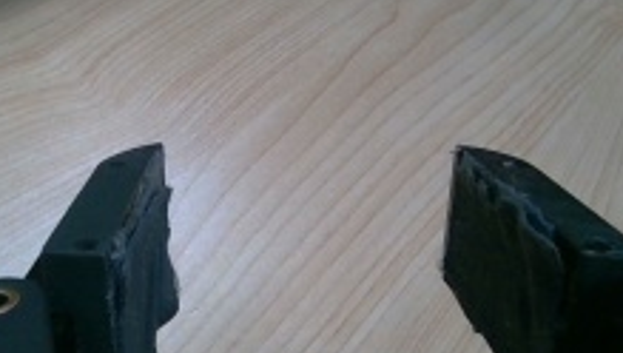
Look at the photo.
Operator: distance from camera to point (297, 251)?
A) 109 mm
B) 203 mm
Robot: B
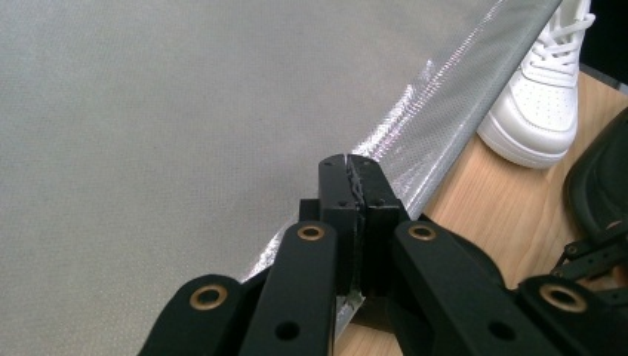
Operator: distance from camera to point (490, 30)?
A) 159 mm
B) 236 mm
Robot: A
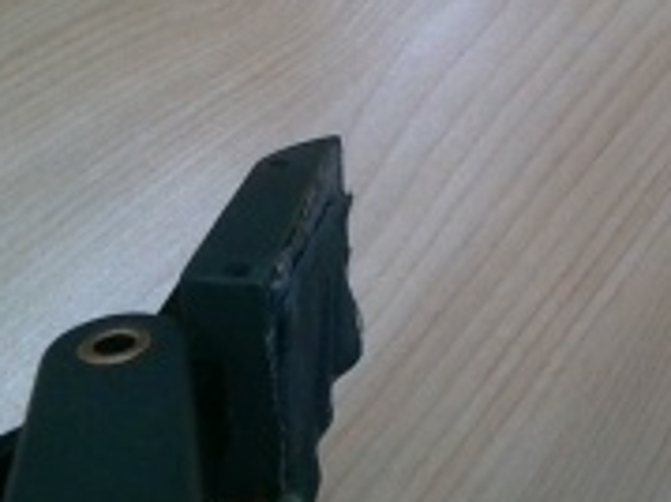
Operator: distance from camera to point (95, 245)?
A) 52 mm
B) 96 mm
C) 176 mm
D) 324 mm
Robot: C
